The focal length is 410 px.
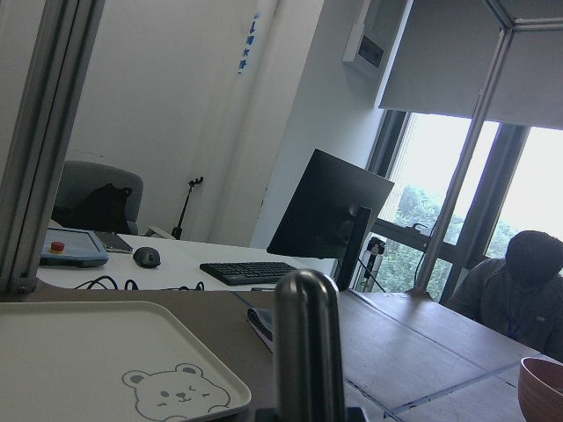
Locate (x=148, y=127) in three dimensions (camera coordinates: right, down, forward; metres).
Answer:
(-0.878, -0.562, 2.689)

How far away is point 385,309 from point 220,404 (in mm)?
719

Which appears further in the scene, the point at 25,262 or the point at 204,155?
the point at 204,155

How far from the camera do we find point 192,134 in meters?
2.907

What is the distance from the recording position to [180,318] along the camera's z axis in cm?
64.8

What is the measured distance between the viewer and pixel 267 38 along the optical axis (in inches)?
104.34

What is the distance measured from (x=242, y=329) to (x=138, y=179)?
5.413ft

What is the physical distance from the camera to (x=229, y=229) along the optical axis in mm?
2712

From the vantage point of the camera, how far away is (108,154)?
257.4 cm

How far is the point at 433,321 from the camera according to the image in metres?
1.102

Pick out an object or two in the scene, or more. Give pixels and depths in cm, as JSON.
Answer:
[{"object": "metal muddler", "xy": [306, 343], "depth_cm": 12.4}]

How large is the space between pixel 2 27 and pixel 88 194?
99.1 cm

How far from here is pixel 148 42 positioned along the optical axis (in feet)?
8.318

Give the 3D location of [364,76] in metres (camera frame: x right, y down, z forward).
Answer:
(0.572, -0.953, 2.837)

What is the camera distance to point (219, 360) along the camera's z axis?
1.743 ft

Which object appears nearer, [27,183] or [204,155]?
[27,183]

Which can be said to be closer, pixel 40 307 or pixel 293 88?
pixel 40 307

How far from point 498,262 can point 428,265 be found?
705mm
